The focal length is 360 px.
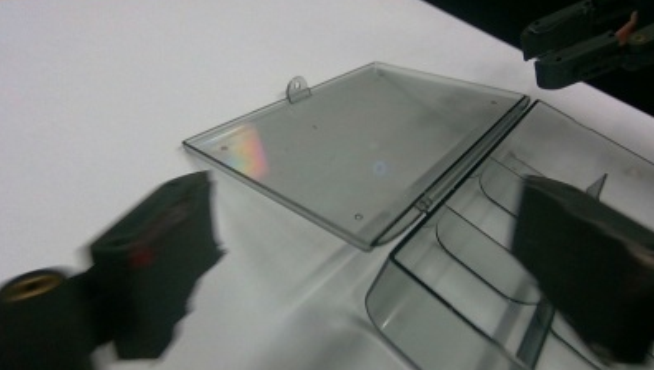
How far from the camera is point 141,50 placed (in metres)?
0.26

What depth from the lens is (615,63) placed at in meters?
0.20

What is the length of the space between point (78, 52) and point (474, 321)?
0.29 meters

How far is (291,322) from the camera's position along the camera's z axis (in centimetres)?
14.6

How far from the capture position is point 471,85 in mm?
327

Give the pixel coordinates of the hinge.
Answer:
[463,159]

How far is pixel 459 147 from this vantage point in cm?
25.5

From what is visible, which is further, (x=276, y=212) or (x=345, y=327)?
(x=276, y=212)

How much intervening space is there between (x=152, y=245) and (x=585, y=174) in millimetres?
303

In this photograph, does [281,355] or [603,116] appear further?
[603,116]

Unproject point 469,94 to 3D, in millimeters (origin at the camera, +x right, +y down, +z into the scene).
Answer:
(126, -79, 313)

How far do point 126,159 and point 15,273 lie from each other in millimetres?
69

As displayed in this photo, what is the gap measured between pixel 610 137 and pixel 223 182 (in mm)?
334

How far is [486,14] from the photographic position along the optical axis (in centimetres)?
62.7

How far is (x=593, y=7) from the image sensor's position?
218 millimetres

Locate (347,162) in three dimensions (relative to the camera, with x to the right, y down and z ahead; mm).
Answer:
(13, -14, 219)

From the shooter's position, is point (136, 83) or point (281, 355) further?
point (136, 83)

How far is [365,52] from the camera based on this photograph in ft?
1.07
